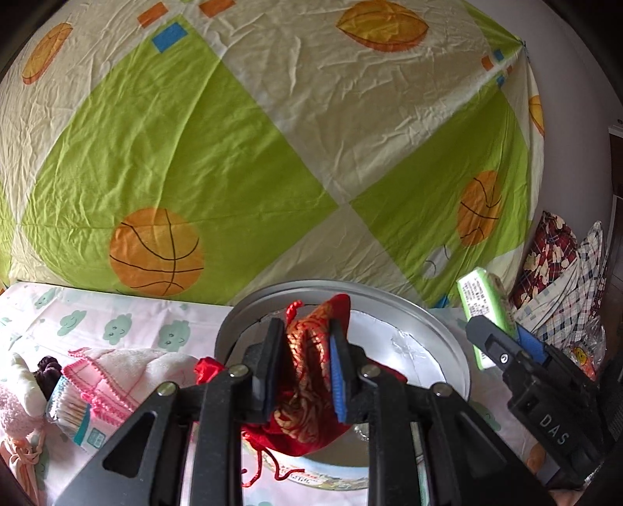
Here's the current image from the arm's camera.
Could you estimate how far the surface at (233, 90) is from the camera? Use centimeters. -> 20.3 cm
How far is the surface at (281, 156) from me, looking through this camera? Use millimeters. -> 251 mm
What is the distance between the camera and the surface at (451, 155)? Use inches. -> 12.2 in
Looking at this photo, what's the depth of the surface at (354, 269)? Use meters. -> 0.378 m
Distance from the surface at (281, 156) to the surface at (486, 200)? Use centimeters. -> 39.7 cm
